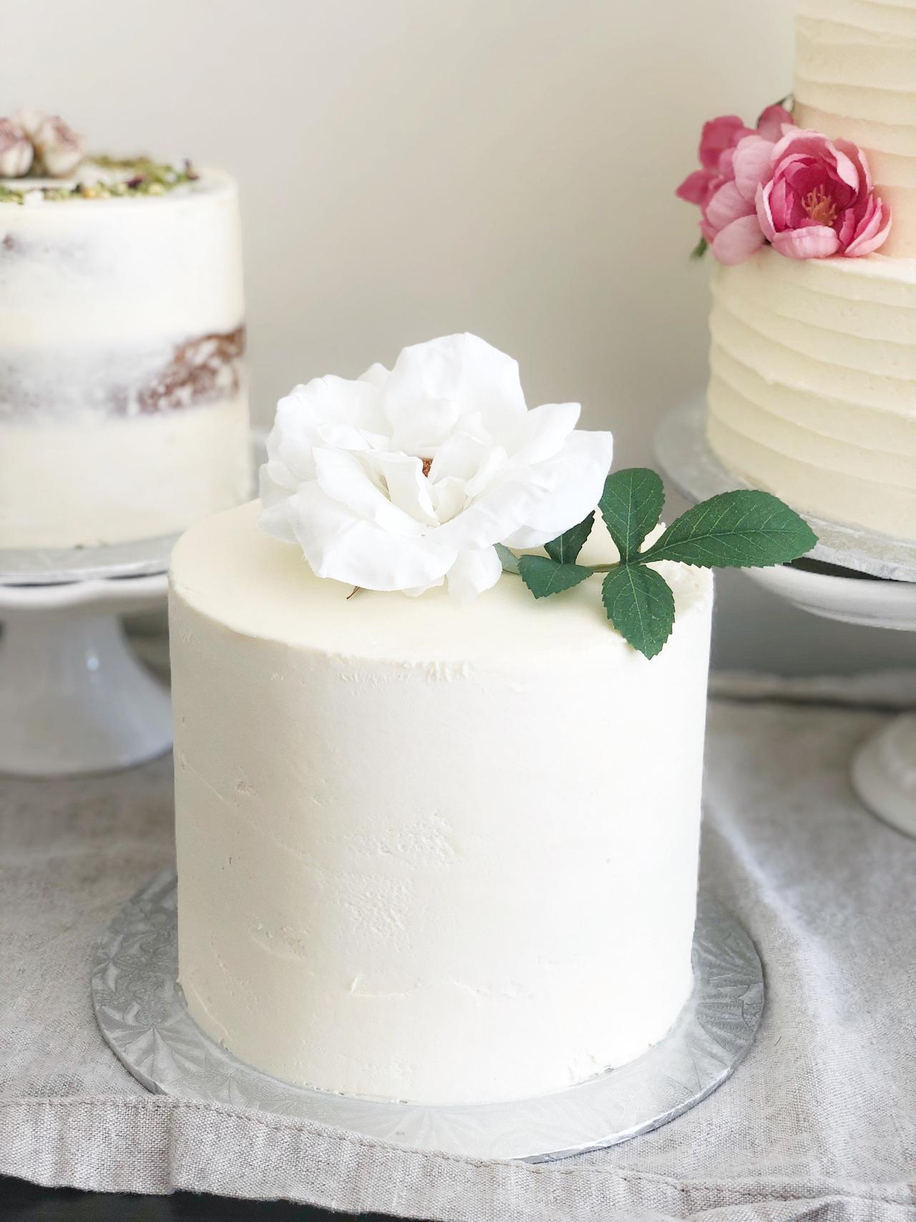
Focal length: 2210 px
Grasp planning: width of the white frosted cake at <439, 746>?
152 mm.
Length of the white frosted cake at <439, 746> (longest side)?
219 mm.
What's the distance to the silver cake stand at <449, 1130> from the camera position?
644 mm.
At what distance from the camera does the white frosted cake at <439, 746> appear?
620 mm.
